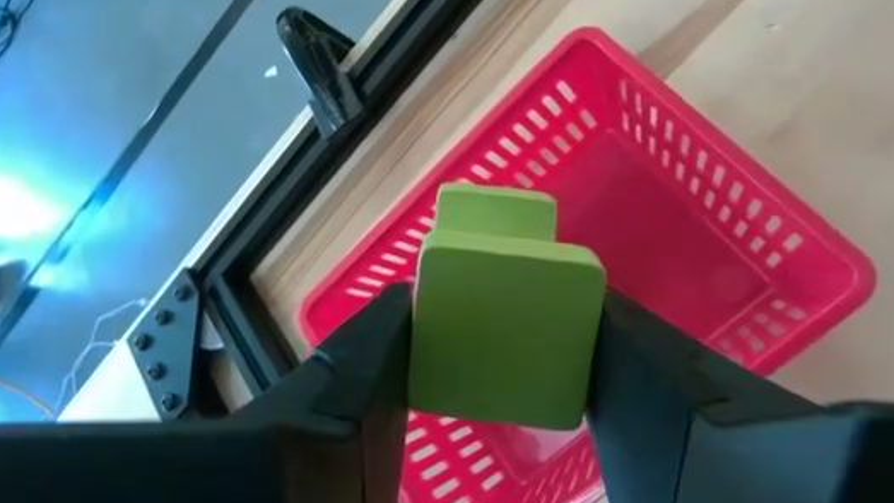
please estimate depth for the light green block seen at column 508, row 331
Roughly 8.7 cm.
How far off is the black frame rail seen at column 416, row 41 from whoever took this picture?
I'd estimate 26.8 cm.
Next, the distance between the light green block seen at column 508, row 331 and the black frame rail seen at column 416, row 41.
approx 20.9 cm
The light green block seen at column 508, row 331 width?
My estimate is 2.9 cm.
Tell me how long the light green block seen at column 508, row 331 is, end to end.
About 4.2 cm, I think.
